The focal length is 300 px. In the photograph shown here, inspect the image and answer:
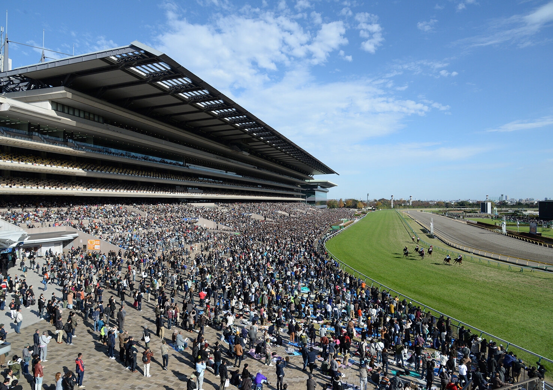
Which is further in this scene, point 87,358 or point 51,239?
point 51,239

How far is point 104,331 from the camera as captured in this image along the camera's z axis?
1127 centimetres

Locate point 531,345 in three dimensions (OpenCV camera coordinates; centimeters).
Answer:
(1110, 655, 1314)

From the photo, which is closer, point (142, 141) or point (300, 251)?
point (300, 251)

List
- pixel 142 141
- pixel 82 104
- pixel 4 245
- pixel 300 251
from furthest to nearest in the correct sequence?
1. pixel 142 141
2. pixel 82 104
3. pixel 300 251
4. pixel 4 245

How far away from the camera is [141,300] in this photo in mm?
15578

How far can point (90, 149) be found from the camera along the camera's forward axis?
36.9 meters

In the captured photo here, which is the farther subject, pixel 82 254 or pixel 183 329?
pixel 82 254

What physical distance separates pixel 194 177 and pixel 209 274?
40.8 metres

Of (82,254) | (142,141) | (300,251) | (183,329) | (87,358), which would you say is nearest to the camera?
(87,358)

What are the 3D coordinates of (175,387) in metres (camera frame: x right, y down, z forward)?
(-3.02, 5.73, 9.02)

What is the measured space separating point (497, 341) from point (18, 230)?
26578 mm

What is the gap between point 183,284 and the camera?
1753 centimetres

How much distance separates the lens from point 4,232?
17.1 metres

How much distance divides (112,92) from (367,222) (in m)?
57.9

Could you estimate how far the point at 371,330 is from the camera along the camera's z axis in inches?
499

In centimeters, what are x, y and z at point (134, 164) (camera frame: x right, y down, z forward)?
(-2112, -454, 4484)

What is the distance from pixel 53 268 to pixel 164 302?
28.5 ft

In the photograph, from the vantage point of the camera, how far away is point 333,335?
11594mm

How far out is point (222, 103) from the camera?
138 feet

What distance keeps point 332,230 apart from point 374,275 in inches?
1000

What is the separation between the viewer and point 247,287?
55.3ft

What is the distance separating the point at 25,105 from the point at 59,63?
507 cm
